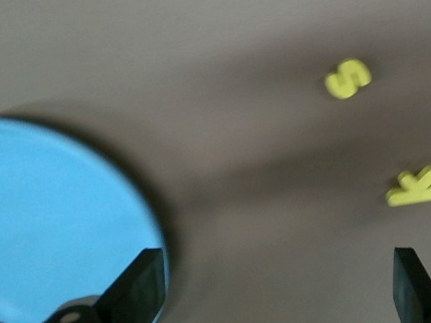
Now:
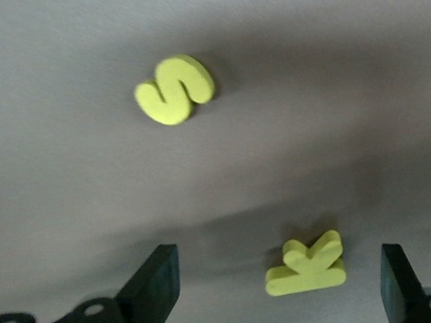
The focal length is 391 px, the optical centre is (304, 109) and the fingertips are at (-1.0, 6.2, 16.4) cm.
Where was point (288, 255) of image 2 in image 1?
[402, 179]
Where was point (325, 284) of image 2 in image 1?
[424, 199]
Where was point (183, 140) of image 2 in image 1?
[349, 109]
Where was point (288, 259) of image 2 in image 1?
[402, 182]
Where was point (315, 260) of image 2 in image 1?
[419, 183]
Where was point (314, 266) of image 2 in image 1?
[419, 186]
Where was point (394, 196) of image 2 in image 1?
out of view
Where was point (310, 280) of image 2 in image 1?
[416, 196]
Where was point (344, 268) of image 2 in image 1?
out of view
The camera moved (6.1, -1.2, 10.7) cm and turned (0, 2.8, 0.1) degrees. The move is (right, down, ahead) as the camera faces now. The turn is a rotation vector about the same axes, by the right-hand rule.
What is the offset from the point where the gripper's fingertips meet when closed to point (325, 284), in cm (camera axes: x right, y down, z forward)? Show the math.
In image 1: (424, 199)
Lens distortion: small
With the camera's turn undone = (424, 199) rotated by (0, -2.8, -0.1) degrees = (404, 198)
Disparity in y = 198 - 284 = -86 px
Pixels from centre = 198 - 109 = 89 px
Depth = (focal length * move down - pixels from centre * move ahead) / disparity = (391 * (-1.2) - 89 * 10.7) / (-86) = (-469.2 - 952.3) / (-86) = -1421.5 / (-86) = 16.5 cm
Right of the camera = (x - centre x) * depth / focal length = (325 - 304) * 16.5 / 391 = 0.9 cm
Down from the camera = (y - centre y) * depth / focal length = (284 - 109) * 16.5 / 391 = 7.4 cm
Offset = (right, down, depth) - fingertips = (0.9, 7.4, 16.5) - (-1.0, 6.2, 16.4) = (1.9, 1.2, 0.1) cm
If I closed now, would that point be between the fingertips? maybe
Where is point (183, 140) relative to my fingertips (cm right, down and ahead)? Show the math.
In image 1: (349, 109)
Lens distortion: small
With the camera's turn undone = (349, 109) rotated by (0, -2.8, -0.1) degrees = (330, 109)
Disparity in x = 330 - 183 = 147 px
Pixels from centre = 330 - 304 = 26 px
Depth = (focal length * move right - pixels from centre * move ahead) / disparity = (391 * 6.1 - 26 * 10.7) / 147 = (2385.1 - 278.2) / 147 = 2106.9 / 147 = 14.3 cm
Right of the camera = (x - centre x) * depth / focal length = (183 - 304) * 14.3 / 391 = -4.4 cm
Down from the camera = (y - centre y) * depth / focal length = (140 - 109) * 14.3 / 391 = 1.1 cm
Offset = (right, down, depth) - fingertips = (-4.4, 1.1, 14.3) - (-1.0, 6.2, 16.4) = (-3.4, -5.1, -2.1) cm
If I closed now, would that point be between the fingertips? no
